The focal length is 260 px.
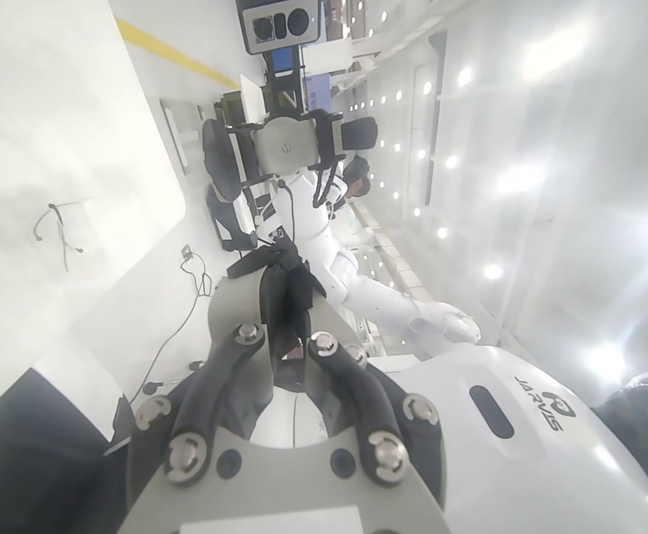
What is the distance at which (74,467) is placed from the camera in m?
0.501

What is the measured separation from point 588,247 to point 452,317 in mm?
4341

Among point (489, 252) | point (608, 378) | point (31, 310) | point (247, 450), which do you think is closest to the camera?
point (247, 450)

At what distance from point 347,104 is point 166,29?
568.8 cm

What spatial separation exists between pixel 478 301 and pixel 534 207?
181.6 centimetres

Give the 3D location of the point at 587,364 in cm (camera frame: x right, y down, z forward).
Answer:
(338.4, 129.5, 387.7)

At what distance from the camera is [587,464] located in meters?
0.316

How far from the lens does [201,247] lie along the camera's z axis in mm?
2131

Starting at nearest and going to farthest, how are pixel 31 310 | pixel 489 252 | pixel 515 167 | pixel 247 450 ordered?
pixel 247 450 < pixel 31 310 < pixel 515 167 < pixel 489 252

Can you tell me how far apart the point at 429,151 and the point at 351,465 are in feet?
21.983

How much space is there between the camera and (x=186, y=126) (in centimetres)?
207.7

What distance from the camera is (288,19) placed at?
0.218 metres

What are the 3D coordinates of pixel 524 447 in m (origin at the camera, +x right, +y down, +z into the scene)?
(0.224, 0.207, 0.325)

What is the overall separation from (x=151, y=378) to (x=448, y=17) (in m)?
7.008

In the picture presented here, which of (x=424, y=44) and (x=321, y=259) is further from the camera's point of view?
(x=424, y=44)

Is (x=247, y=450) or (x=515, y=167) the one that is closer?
(x=247, y=450)

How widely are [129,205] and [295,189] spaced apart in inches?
12.19

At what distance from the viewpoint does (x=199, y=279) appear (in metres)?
2.041

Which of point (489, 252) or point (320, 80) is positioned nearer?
point (489, 252)

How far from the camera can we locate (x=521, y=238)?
4439 millimetres

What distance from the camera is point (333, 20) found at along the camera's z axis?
5.440 m

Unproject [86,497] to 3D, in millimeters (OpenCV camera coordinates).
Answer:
(-496, 482, 479)

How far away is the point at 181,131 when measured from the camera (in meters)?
1.981
